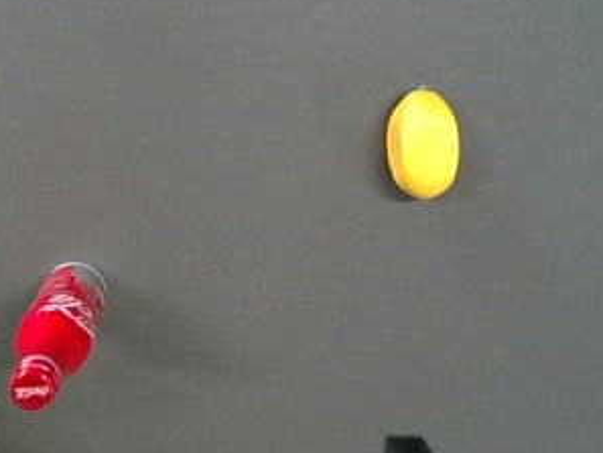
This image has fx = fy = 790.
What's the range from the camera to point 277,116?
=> 63 cm
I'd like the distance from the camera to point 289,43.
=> 63 cm
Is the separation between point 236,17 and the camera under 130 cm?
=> Yes
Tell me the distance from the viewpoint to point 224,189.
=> 64 cm
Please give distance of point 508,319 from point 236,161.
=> 27 cm
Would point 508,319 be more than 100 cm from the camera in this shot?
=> No
